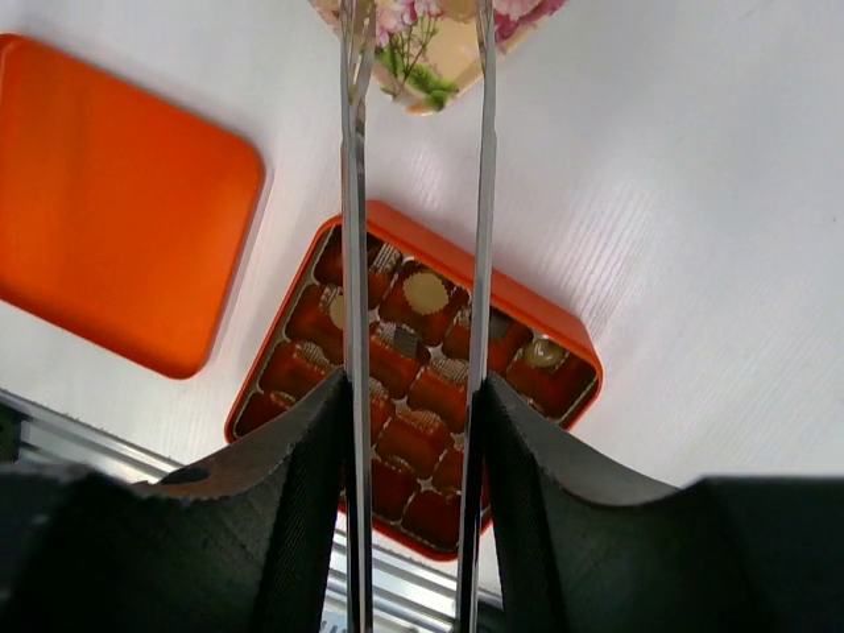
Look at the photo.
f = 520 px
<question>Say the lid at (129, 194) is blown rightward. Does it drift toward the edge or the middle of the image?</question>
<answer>the middle</answer>
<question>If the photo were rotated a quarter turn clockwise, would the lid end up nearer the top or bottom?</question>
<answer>top</answer>
